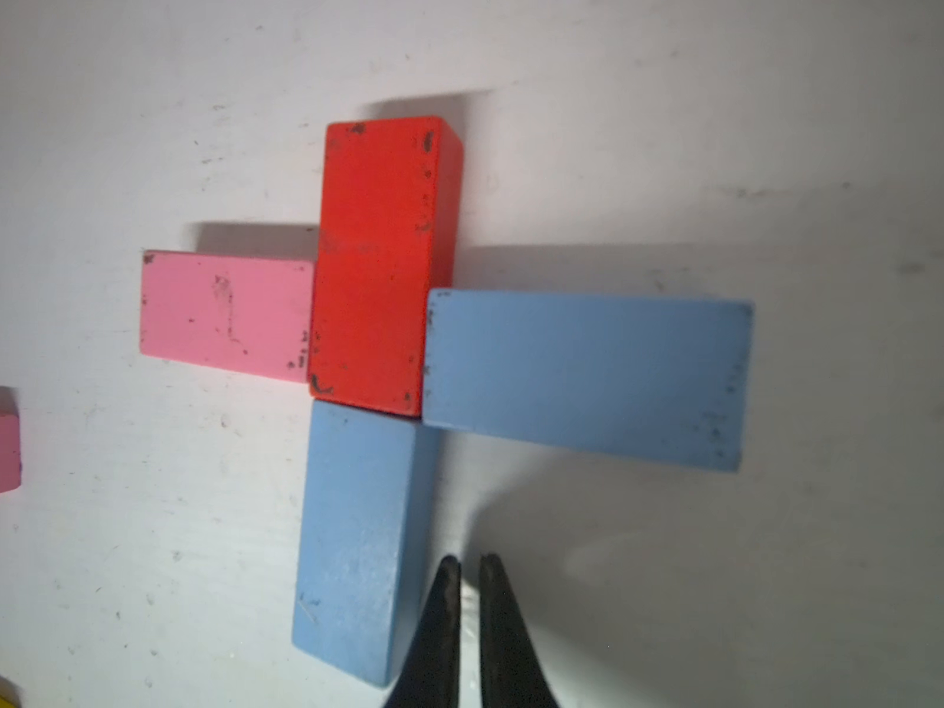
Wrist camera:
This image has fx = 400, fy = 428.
Horizontally, the red block at (395, 163) is offset from the gripper to the left.
The separation between the fingertips and the light blue block at (580, 372) measures 5.4 cm.
Depth-wise, along the approach, the pink block at (226, 308) lies in front of the fingers by 3.4 cm.
The TCP must translate sideways to align with the pink block at (226, 308), by 6.4 cm left.
Measured along the approach axis, the fingertips are short of the red block at (395, 163) by 3.1 cm.
Seen from the hand camera, aiming at the red block at (395, 163) calls for a shift up.
